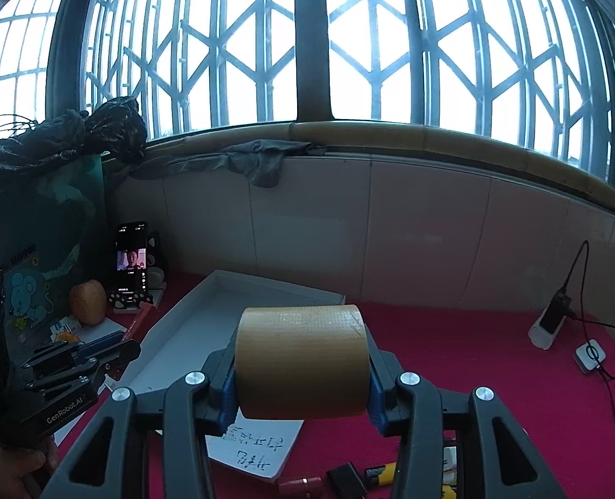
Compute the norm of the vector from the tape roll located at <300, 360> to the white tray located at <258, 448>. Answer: 9.2 in
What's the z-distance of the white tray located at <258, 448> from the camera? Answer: 8.8 in
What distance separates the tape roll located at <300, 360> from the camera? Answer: 3.3 in
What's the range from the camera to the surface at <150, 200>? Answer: 18.8 in
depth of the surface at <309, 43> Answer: 15.6 in
